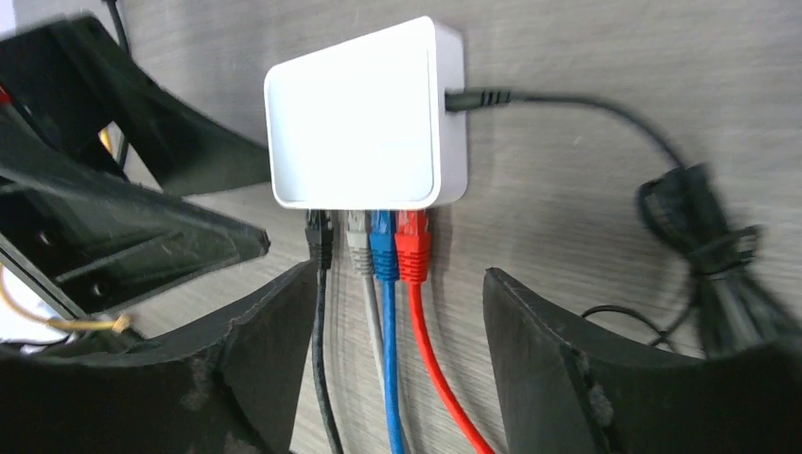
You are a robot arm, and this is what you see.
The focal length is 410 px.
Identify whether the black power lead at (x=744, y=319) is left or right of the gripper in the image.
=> right
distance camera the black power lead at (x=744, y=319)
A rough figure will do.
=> about 12 cm
